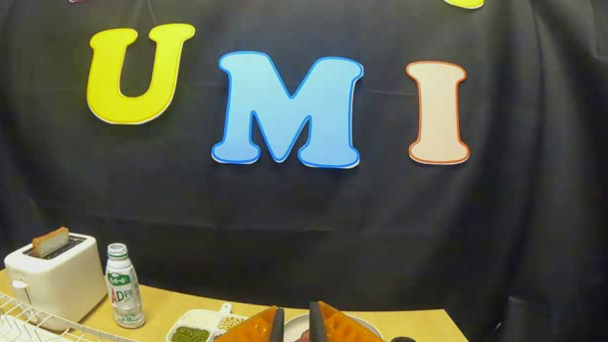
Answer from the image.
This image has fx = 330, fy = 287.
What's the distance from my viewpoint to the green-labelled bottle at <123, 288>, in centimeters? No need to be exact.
About 48 cm

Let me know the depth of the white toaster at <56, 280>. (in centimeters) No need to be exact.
About 41 cm

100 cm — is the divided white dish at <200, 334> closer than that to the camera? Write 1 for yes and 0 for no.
1

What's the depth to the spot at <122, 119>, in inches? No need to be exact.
About 28 in

